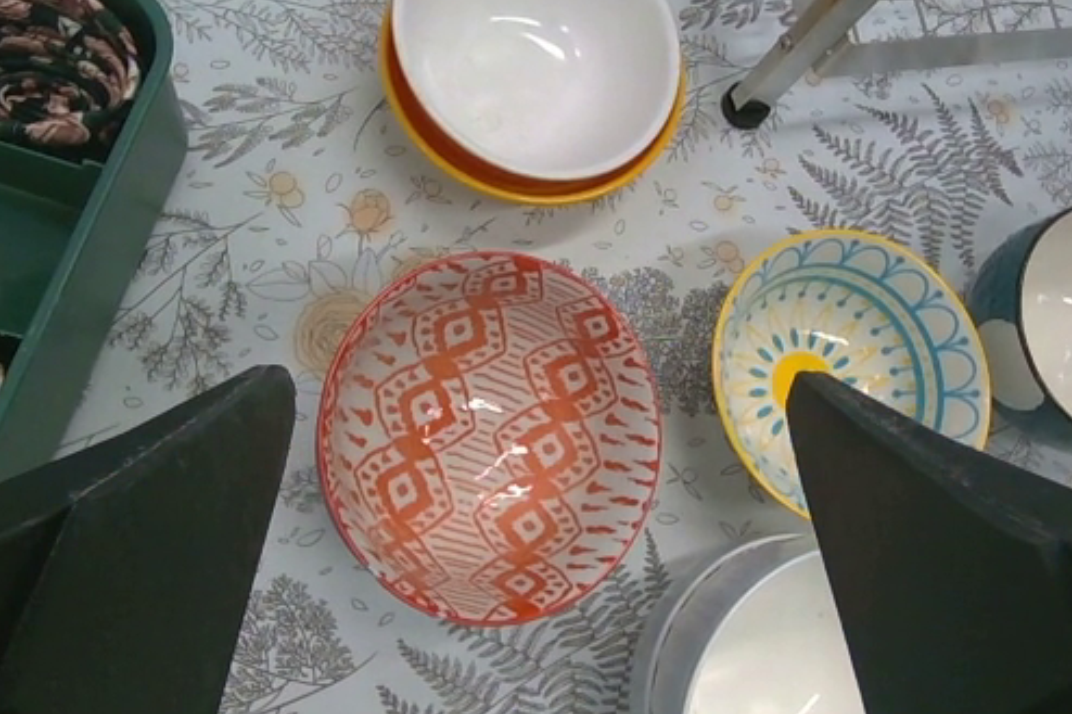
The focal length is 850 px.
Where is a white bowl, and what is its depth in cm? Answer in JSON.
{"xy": [784, 691], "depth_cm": 31.3}
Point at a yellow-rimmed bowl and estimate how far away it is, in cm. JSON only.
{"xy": [847, 354], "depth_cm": 38.6}
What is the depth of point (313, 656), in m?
0.323
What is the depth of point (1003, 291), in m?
0.362
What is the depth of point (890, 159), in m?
0.429
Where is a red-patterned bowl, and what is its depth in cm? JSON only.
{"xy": [489, 463], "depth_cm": 31.4}
